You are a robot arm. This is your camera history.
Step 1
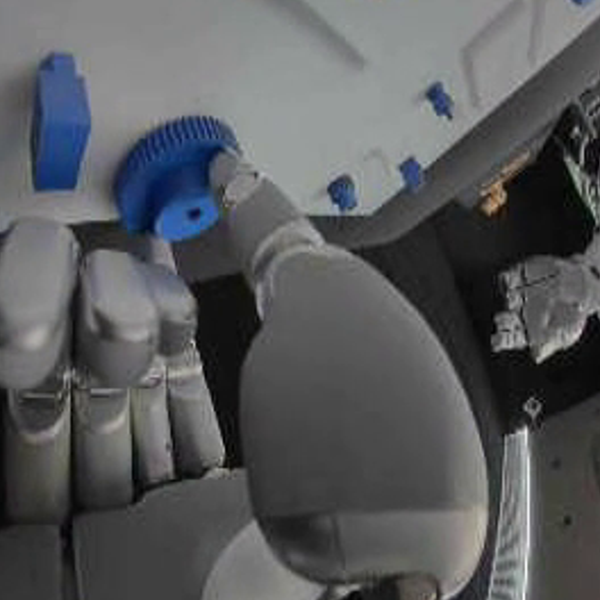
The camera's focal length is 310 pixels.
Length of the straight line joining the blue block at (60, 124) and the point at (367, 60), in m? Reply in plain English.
Estimated: 0.129 m.
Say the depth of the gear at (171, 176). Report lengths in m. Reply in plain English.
0.108 m, roughly.
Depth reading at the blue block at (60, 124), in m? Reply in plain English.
0.051 m, roughly.
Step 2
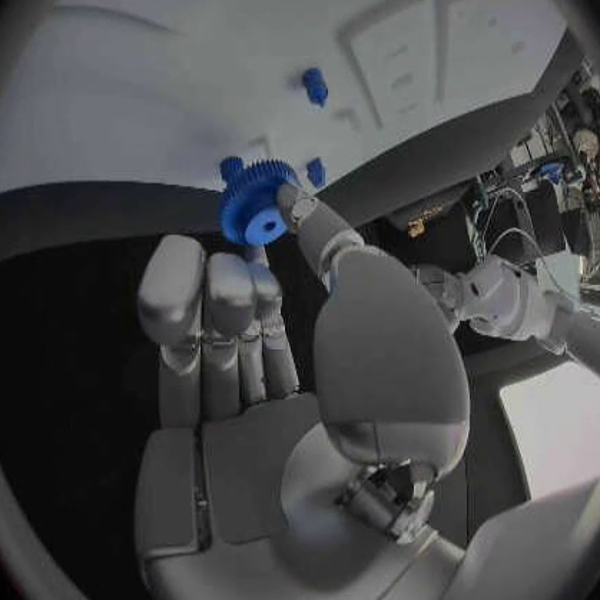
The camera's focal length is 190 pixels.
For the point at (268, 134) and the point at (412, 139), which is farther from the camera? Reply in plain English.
It's the point at (412, 139).
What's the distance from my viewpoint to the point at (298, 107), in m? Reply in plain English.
It's 0.115 m away.
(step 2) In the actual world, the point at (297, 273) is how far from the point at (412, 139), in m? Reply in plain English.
Looks like 0.808 m.
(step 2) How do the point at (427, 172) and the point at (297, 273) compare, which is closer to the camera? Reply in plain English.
The point at (427, 172).
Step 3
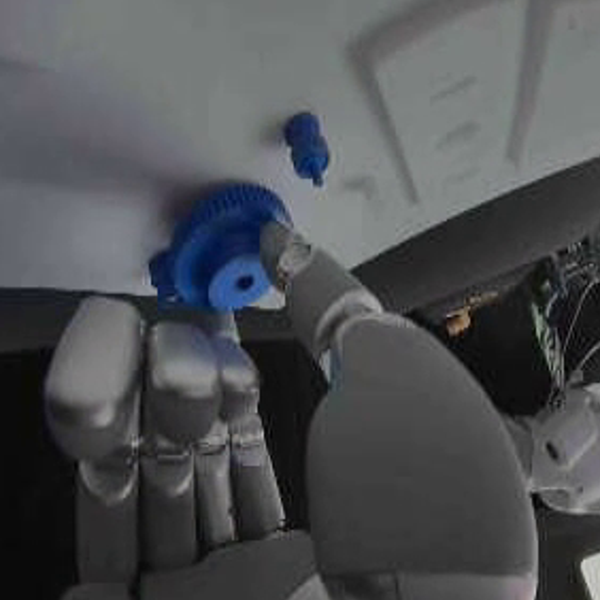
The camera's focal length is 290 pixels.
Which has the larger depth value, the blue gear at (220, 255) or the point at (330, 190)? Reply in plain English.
It would be the point at (330, 190).
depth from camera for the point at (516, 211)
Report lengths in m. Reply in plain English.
It's 0.239 m away.
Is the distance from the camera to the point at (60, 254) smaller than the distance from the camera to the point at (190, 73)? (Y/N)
N
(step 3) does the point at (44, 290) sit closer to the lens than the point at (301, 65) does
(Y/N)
N
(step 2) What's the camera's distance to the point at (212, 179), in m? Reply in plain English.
About 0.158 m from the camera.
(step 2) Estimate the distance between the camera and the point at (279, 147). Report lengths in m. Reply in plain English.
Estimated at 0.154 m.
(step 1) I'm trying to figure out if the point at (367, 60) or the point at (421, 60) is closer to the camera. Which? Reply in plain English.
The point at (367, 60) is the nearer one.
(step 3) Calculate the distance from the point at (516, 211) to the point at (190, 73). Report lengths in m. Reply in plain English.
About 0.296 m apart.
